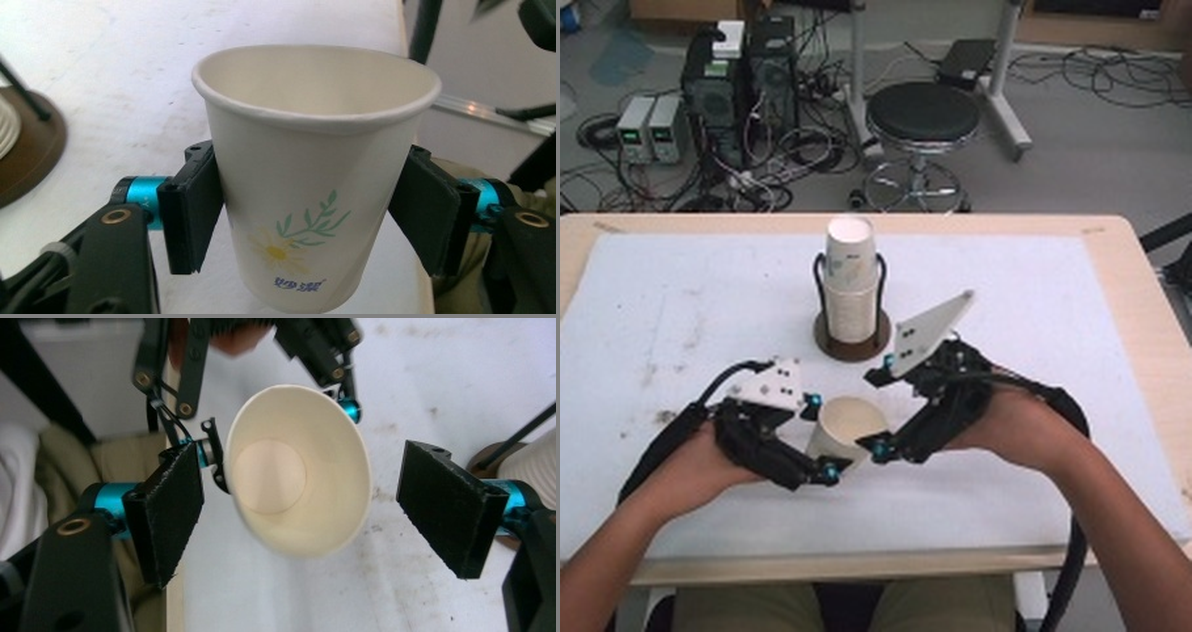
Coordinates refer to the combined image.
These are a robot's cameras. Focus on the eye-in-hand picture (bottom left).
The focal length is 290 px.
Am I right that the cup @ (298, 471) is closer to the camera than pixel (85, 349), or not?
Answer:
Yes
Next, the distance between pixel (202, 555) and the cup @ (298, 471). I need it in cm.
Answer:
About 11.8 centimeters
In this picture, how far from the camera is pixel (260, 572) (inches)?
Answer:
About 8.9 inches
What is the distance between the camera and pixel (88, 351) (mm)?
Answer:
About 1209 millimeters
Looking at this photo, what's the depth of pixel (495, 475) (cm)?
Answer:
About 24.9 centimeters
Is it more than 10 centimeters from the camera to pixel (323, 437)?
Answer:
Yes
